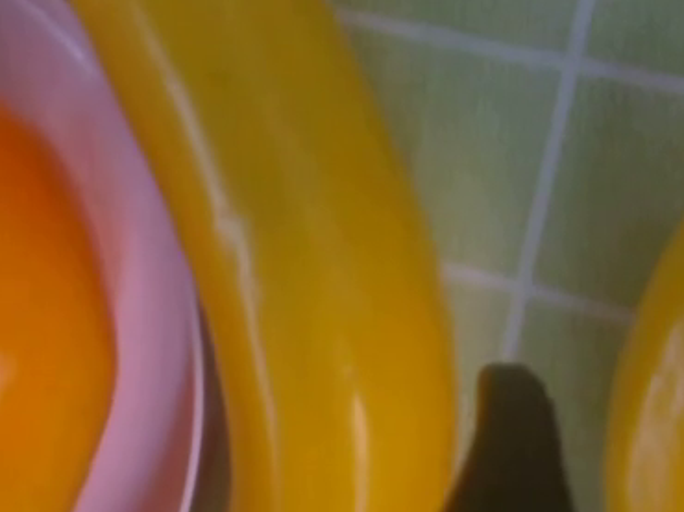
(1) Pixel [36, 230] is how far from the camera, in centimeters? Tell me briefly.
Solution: I'd say 19 centimetres.
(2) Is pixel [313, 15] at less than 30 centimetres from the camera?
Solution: yes
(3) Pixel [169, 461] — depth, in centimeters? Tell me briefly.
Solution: I'd say 23 centimetres.
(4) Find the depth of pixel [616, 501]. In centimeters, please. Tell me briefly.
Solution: I'd estimate 18 centimetres.
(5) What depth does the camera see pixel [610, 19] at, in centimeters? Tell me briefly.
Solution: Depth: 20 centimetres.
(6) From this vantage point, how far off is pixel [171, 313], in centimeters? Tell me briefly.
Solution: Close to 22 centimetres.
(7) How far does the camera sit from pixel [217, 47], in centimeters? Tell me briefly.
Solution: Its depth is about 19 centimetres.
